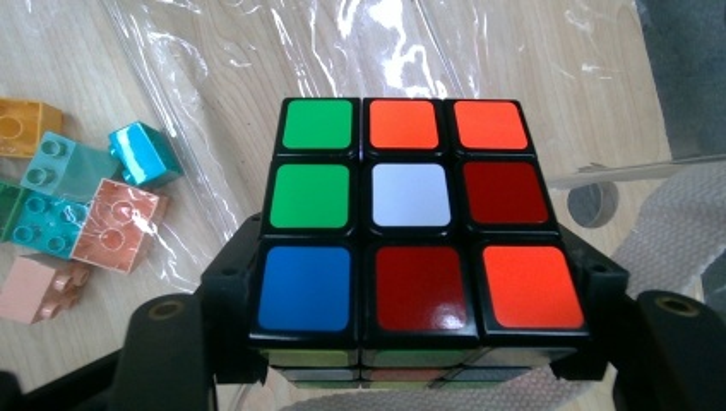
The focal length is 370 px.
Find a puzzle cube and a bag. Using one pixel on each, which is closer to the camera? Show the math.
Puzzle cube: pixel (411, 220), depth ~ 7.3 cm
Bag: pixel (360, 52), depth ~ 25.7 cm
Comparison: 7.3 < 25.7
Closer to the camera: puzzle cube
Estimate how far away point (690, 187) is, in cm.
11.3
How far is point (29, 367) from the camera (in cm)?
22.2
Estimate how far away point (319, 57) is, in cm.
25.1
